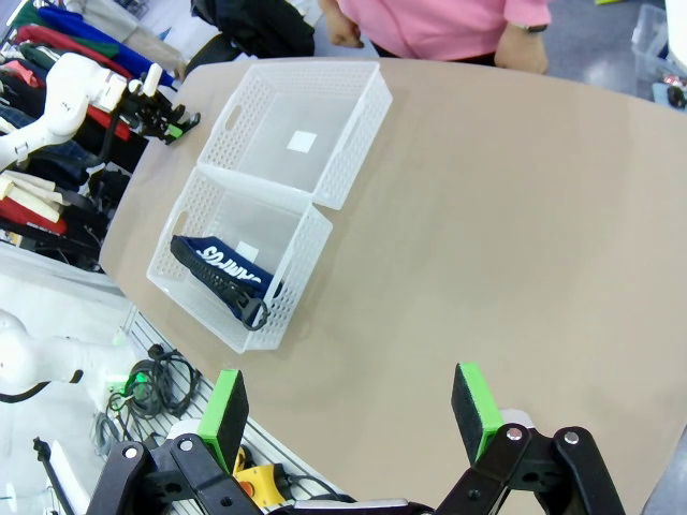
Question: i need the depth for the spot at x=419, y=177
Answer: about 49.3 centimeters

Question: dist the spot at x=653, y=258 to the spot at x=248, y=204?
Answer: about 59.1 centimeters

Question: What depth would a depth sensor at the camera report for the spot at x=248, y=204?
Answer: about 64.1 centimeters

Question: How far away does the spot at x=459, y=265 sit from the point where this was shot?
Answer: about 43.4 centimeters

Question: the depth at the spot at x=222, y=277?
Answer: about 49.9 centimeters

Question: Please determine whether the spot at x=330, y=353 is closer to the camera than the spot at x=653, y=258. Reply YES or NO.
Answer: NO

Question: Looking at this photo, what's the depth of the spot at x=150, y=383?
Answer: about 83.4 centimeters

